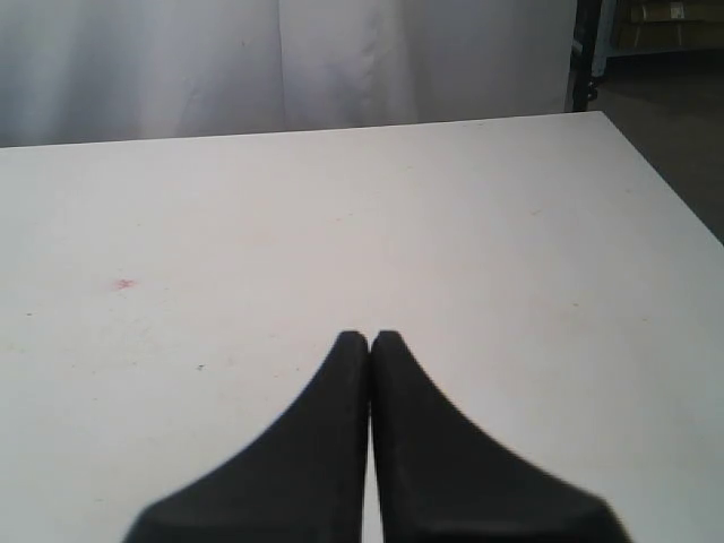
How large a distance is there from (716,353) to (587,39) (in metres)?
0.644

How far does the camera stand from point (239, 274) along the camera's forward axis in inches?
17.57

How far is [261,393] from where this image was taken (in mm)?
345

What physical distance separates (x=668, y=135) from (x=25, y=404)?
2.244 metres

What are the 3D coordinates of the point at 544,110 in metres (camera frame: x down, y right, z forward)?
(-0.210, 0.280, 0.852)

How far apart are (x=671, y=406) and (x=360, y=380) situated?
293mm

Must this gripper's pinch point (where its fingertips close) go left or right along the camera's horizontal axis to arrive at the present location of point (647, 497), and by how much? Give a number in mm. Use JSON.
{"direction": "right", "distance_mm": 139}

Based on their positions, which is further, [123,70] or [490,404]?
[123,70]

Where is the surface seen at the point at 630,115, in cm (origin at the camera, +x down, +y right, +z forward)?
(-52.7, 107.3, 223.6)

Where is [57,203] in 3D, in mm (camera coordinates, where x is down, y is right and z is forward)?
(-45, -303, 561)

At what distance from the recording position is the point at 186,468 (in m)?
0.306

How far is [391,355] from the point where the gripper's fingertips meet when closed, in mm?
22

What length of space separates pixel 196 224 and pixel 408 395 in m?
0.456

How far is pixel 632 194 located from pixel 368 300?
27.4cm

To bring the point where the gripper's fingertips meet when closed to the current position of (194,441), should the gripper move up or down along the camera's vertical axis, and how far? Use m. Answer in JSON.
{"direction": "down", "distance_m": 0.076}

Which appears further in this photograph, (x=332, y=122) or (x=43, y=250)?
(x=332, y=122)

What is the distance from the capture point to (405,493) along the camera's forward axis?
0.194ft

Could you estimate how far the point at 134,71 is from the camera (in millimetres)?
778

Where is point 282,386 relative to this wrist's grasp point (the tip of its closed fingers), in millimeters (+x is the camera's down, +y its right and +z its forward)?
(52, -50, 229)

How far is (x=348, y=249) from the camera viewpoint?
0.466m

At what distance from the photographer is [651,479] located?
0.932 ft

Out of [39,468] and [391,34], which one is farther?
[391,34]

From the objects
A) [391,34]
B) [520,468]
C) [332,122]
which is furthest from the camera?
[332,122]

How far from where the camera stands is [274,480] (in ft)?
0.206

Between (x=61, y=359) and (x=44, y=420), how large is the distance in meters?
0.052

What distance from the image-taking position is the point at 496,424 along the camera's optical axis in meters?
0.316

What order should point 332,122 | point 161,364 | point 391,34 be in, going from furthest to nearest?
point 332,122 → point 391,34 → point 161,364
